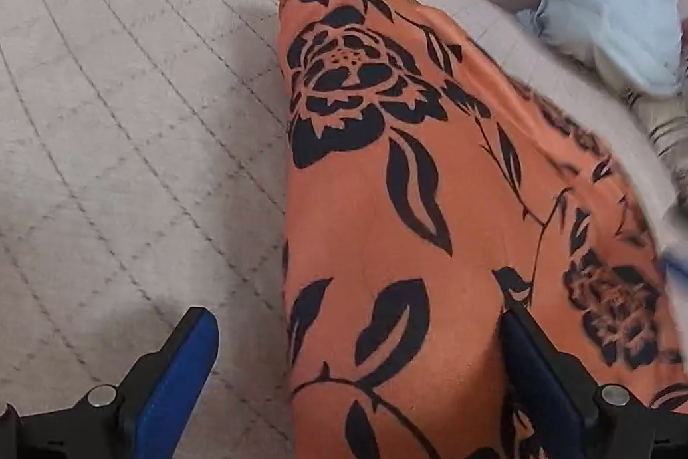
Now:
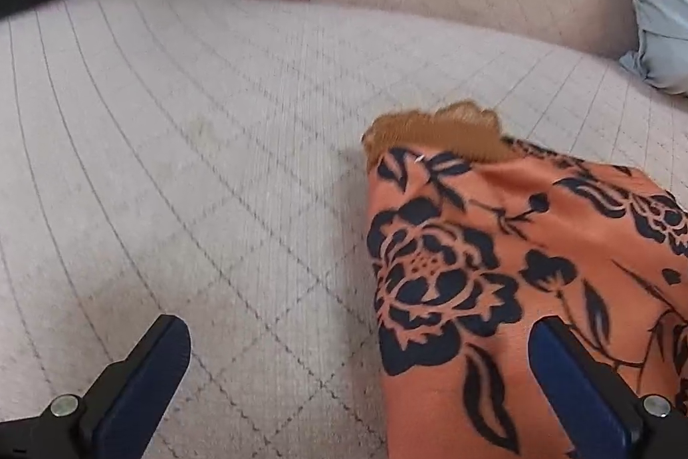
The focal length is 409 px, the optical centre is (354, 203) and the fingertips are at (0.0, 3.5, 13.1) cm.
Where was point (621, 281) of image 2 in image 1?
[529, 148]
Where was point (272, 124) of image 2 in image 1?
out of view
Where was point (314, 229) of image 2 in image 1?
[196, 66]
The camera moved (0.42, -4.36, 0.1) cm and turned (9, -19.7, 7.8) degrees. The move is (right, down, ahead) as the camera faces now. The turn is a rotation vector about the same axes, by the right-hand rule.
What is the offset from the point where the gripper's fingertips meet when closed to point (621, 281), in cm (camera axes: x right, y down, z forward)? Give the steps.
In image 1: (529, 148)
Lens distortion: too large to triangulate
Estimated depth ≈ 14.9 cm
Right of the camera ≈ 11.7 cm
Down from the camera ≈ 3.4 cm
Offset = (right, down, depth) − fingertips = (11.7, 3.4, 14.9) − (0.0, 3.5, 13.1) = (11.7, -0.1, 1.8) cm
Between the fingers? no
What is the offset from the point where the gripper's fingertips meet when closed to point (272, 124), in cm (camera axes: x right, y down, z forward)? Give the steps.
In image 1: out of view, so can't triangulate
Estimated depth ≈ 26.0 cm
Right of the camera ≈ -5.3 cm
Down from the camera ≈ -5.2 cm
Offset = (right, down, depth) − fingertips = (-5.3, -5.2, 26.0) − (0.0, 3.5, 13.1) = (-5.3, -8.7, 12.9) cm
Between the fingers? no
